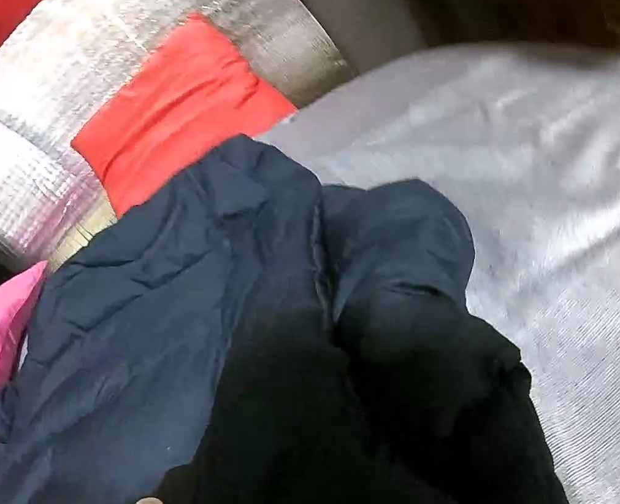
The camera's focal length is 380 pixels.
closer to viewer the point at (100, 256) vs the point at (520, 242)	the point at (520, 242)
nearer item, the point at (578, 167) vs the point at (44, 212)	the point at (578, 167)
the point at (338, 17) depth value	76.3 cm
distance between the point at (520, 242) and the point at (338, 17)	81.4 cm
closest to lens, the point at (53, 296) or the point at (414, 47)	the point at (53, 296)
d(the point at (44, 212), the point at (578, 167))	103.9 cm
